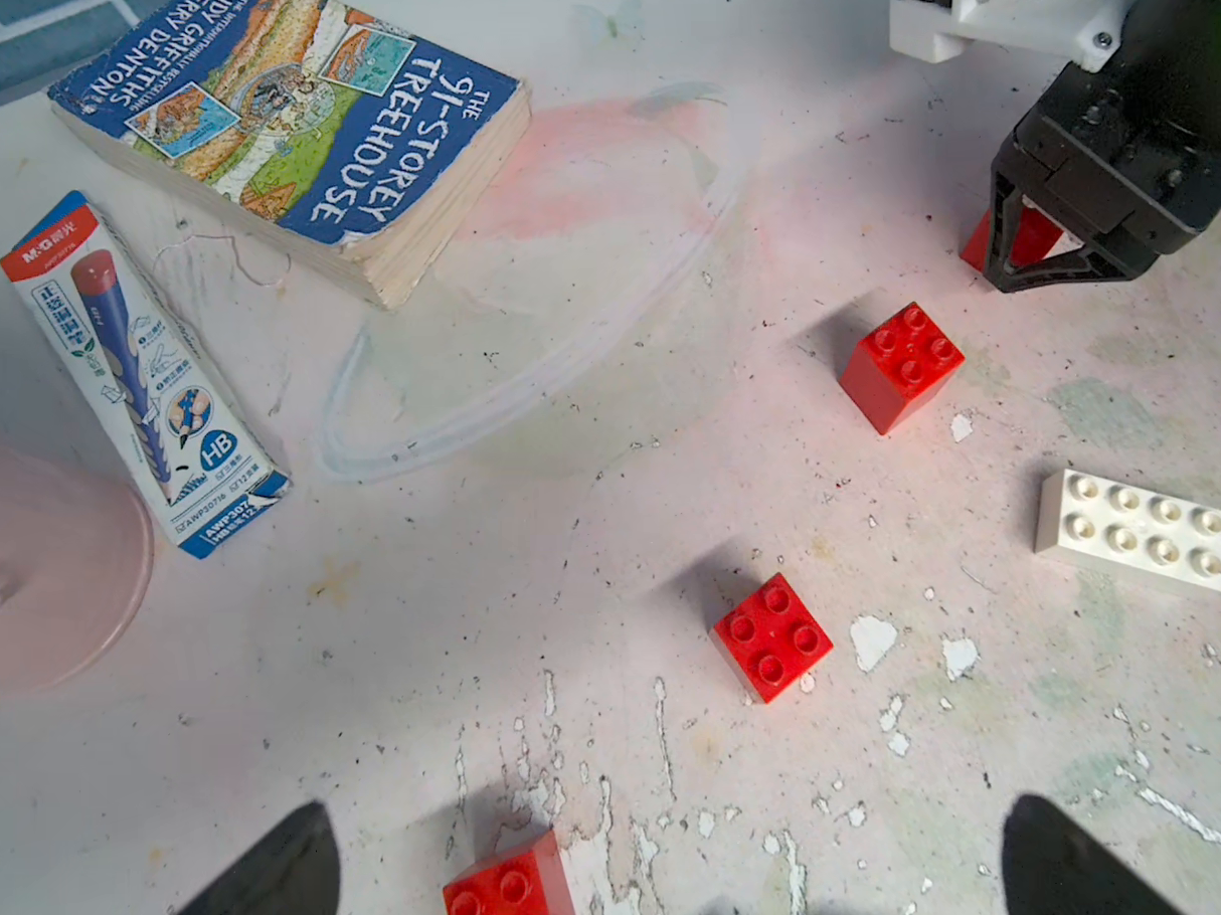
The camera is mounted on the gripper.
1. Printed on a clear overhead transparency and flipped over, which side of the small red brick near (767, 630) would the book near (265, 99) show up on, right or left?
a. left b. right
b.
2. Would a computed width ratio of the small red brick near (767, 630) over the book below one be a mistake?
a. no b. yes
a.
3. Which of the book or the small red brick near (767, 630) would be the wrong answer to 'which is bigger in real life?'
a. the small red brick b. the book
a.
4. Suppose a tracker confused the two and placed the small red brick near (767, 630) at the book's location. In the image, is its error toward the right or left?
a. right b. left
b.
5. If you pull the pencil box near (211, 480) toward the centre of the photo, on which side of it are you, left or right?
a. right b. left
a.
